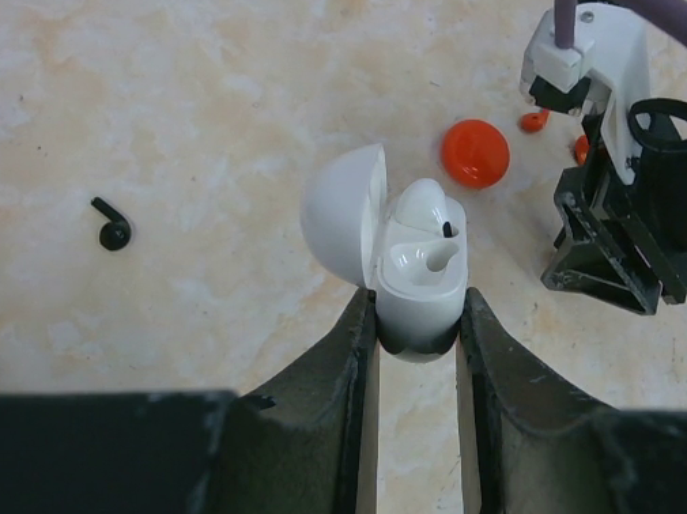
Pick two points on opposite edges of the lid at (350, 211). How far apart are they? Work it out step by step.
Actual span ≈ 1.8 cm
Endpoints: (303, 203), (379, 217)
Span in the image = √((379 − 303)² + (217 − 203)²) = 77 px
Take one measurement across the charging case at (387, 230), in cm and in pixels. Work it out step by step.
Actual span ≈ 4.9 cm
Endpoints: (334, 161), (458, 323)
Span in the image = √((458 − 334)² + (323 − 161)²) = 204 px
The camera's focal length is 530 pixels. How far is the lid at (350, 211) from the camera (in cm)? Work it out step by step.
Depth = focal length × actual span / span in the image = 530 × 1.8 / 77 = 12.4 cm
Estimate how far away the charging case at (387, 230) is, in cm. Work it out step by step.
Depth = focal length × actual span / span in the image = 530 × 4.9 / 204 = 12.7 cm
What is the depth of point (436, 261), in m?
0.12
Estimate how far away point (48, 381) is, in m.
0.27
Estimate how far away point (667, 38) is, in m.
0.48
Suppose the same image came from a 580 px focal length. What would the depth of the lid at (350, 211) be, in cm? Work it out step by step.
Depth = focal length × actual span / span in the image = 580 × 1.8 / 77 = 13.6 cm
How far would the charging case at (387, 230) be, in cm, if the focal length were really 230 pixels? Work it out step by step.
Depth = focal length × actual span / span in the image = 230 × 4.9 / 204 = 5.5 cm
